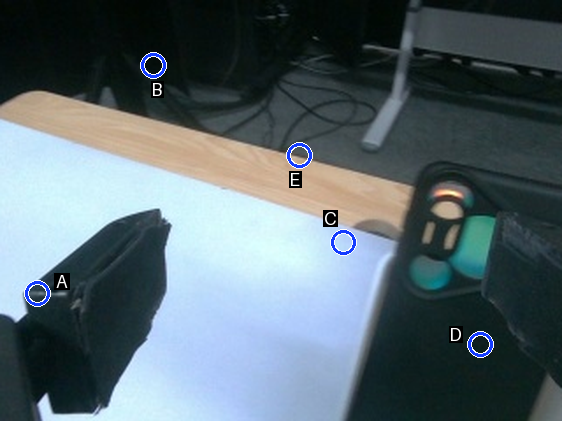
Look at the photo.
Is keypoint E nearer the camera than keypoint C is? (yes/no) no
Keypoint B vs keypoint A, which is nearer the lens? keypoint A
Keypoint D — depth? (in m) 0.179 m
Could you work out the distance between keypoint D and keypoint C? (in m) 0.157 m
